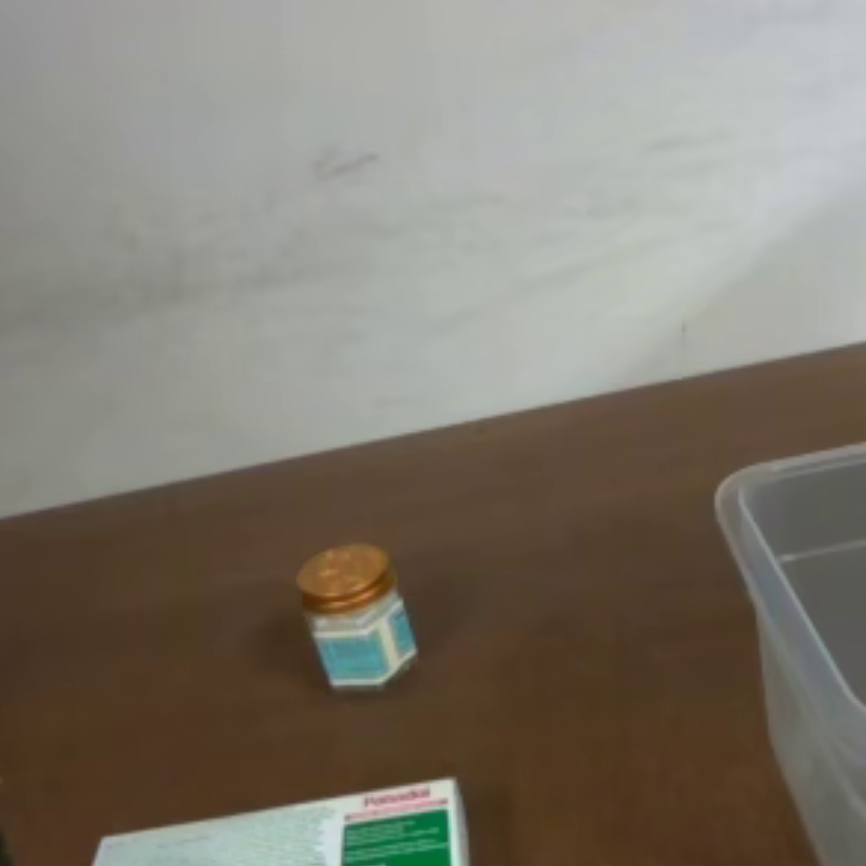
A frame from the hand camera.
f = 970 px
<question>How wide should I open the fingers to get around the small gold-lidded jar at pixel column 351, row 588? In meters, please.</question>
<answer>Somewhere near 0.037 meters.</answer>
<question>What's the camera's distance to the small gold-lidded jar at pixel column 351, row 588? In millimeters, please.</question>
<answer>About 389 millimeters from the camera.</answer>
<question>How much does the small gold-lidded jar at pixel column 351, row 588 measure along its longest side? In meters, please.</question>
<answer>0.059 meters.</answer>
